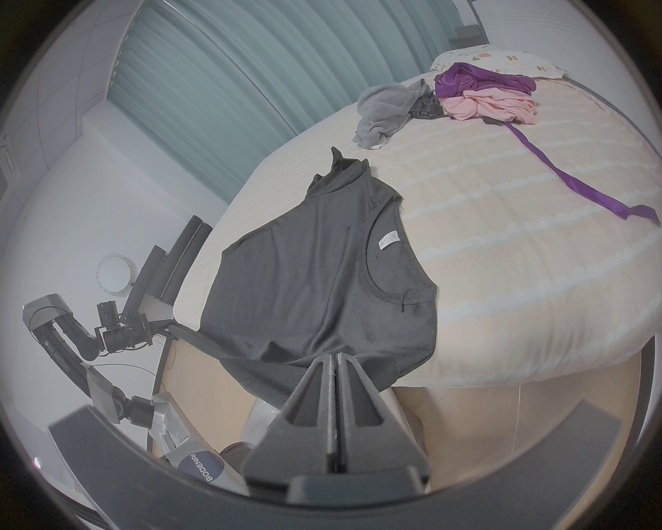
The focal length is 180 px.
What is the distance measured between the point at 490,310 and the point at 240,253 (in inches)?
23.14

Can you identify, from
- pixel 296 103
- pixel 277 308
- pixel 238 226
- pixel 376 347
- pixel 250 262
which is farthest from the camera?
pixel 296 103

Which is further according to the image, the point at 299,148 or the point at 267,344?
the point at 299,148

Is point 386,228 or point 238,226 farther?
point 238,226

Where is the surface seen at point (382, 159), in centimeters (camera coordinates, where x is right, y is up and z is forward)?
(11.9, 24.2, 36.6)

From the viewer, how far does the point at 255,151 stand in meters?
1.671

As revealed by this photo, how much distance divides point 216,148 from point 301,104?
3.768 feet

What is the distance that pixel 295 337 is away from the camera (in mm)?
246

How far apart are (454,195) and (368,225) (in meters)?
0.142

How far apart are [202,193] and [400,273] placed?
114.77 inches

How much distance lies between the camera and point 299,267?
12.67 inches

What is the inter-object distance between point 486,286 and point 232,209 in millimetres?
1185

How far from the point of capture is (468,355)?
13.3 cm

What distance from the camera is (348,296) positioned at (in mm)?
230

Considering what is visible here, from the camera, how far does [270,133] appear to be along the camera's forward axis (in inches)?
57.87

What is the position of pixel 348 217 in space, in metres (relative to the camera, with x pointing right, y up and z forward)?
(0.033, 0.087, 0.317)

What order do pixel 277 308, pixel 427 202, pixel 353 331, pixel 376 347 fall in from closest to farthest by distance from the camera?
pixel 376 347, pixel 353 331, pixel 427 202, pixel 277 308

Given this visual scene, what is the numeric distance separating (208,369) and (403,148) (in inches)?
67.02

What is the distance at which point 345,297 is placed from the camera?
0.230 metres

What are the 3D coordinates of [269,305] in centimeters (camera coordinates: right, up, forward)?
(-11.2, -7.4, 31.5)

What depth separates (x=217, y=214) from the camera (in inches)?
92.10

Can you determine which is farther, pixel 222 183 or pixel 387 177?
pixel 222 183

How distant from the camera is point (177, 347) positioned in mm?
1649
